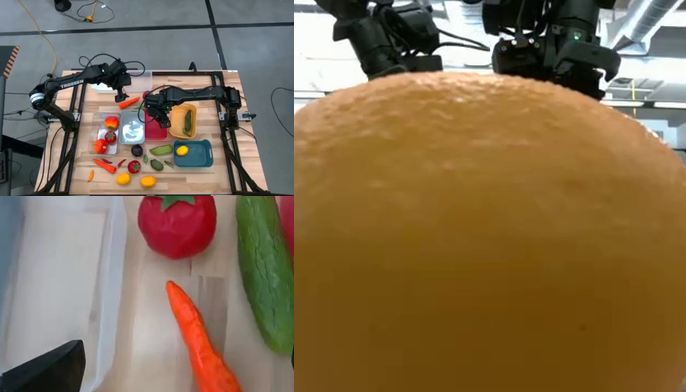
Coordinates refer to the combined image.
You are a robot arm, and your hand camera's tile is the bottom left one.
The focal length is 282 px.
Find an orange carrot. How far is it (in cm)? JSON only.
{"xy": [208, 367], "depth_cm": 23.1}
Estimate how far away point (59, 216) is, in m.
0.292
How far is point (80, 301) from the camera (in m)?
0.278
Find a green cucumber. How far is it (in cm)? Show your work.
Pixel: (270, 259)
Edge pixels: (241, 271), (293, 260)
Size in the image = √((293 - 241)² + (271 - 260)²) = 53 px
Physical size ≈ 4.2 cm
Depth = focal length × physical size / size in the image = 282 × 4.2 / 53 = 22.3 cm
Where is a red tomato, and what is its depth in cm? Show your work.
Pixel: (178, 213)
Edge pixels: (138, 219), (215, 209)
Size in the image = √((215 - 138)² + (219 - 209)²) = 78 px
Physical size ≈ 6.4 cm
Depth = focal length × physical size / size in the image = 282 × 6.4 / 78 = 23.1 cm
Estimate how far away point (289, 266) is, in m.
0.226
